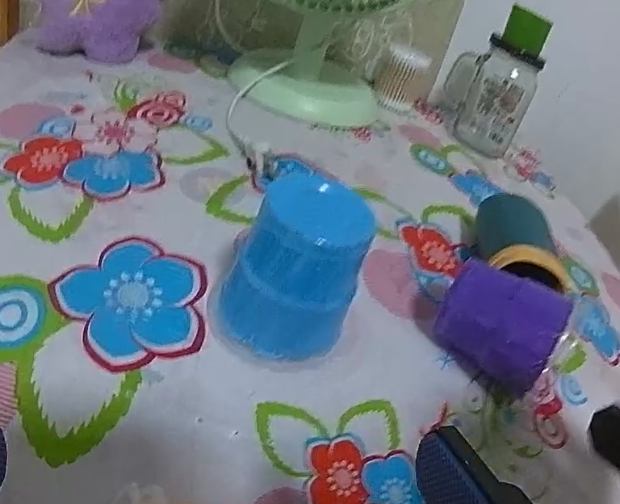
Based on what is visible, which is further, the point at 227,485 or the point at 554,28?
the point at 554,28

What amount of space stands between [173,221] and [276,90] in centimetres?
23.5

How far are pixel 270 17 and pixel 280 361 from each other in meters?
0.480

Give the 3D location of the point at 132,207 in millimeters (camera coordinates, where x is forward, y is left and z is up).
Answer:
(306, 114, 30)

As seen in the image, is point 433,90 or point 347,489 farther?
point 433,90

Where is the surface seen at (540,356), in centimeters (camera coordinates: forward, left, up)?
(24.4, -12.6, -5.3)

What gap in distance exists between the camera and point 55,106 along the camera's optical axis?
1.233 ft

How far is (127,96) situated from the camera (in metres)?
0.424

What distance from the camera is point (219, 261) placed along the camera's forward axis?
0.960 feet

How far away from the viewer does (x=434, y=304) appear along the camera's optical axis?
1.073 feet

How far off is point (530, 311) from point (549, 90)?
576 mm

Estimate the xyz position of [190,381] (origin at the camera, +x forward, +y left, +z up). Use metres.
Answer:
(0.224, 0.055, -0.061)

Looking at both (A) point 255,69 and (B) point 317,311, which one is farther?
(A) point 255,69

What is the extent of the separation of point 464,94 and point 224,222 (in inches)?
16.14

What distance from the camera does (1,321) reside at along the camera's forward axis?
20.9cm

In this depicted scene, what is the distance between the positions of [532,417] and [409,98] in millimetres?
429

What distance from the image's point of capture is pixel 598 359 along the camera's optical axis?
0.347 metres

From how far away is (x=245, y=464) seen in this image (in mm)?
201

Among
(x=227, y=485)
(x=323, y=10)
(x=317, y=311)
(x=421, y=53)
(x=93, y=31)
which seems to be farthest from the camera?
(x=421, y=53)

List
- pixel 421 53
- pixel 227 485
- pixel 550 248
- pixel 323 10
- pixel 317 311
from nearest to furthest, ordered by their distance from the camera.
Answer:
pixel 227 485 < pixel 317 311 < pixel 550 248 < pixel 323 10 < pixel 421 53

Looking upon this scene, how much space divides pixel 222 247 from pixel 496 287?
0.543 feet

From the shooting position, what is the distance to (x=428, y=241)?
1.260ft

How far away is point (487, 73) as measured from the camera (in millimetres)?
532
